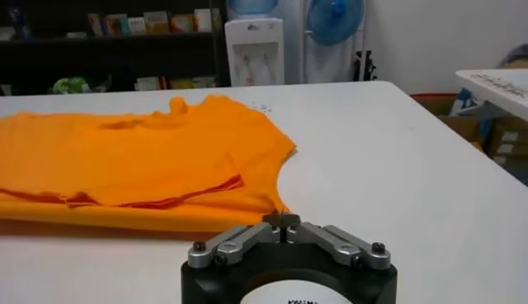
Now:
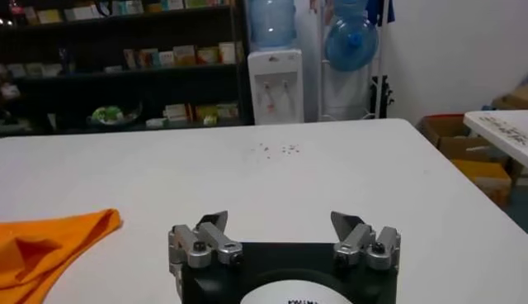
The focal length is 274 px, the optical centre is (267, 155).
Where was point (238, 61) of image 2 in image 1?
[215, 29]
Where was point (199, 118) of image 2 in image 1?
hidden
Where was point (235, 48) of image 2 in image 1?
[211, 15]
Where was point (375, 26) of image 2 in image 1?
out of view
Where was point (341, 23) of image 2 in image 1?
out of view
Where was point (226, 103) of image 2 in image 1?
[203, 77]
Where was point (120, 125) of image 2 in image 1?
hidden
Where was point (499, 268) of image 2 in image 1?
[503, 227]
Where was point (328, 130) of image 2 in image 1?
[306, 91]
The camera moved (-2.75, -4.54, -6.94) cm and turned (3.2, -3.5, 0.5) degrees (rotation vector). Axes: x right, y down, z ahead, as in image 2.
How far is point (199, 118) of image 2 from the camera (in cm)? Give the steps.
In image 1: hidden, so can't triangulate
Depth: about 191.2 cm
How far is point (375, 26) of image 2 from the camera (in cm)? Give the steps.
In image 1: out of view, so can't triangulate
Depth: about 139.5 cm
